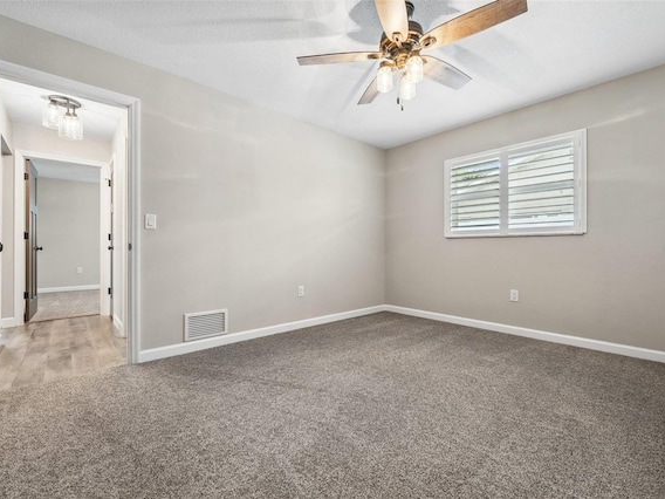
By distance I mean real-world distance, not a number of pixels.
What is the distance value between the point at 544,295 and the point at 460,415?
2.08 m

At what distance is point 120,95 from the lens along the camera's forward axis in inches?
97.3

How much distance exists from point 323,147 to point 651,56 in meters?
2.93

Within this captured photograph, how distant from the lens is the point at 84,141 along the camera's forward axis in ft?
13.9

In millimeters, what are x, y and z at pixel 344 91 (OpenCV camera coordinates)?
(112, -1453, 3026)

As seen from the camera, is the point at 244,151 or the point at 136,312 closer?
the point at 136,312

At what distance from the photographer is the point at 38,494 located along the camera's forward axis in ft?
3.89

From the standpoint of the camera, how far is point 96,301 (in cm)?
560

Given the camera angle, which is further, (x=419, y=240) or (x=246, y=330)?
(x=419, y=240)

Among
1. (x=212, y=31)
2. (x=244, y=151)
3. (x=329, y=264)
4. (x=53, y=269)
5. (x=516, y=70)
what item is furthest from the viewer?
(x=53, y=269)

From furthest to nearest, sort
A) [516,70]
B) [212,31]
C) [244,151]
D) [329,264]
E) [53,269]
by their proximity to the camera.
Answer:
[53,269] → [329,264] → [244,151] → [516,70] → [212,31]

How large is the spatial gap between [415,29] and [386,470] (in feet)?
7.31

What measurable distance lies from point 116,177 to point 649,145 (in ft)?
17.2

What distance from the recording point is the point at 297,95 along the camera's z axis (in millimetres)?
3114

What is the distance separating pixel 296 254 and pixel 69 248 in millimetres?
6323

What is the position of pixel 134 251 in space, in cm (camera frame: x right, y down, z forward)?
(-154, 1, 254)

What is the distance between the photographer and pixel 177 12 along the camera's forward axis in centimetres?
201

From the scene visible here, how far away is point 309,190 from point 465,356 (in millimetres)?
2354

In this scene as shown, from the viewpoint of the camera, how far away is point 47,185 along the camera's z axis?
6.83 metres

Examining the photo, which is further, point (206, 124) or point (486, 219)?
point (486, 219)

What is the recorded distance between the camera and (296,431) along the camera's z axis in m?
1.61

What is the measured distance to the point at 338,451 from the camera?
1.45 meters

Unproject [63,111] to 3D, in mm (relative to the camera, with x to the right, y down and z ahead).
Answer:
(-2648, -1357, 3214)
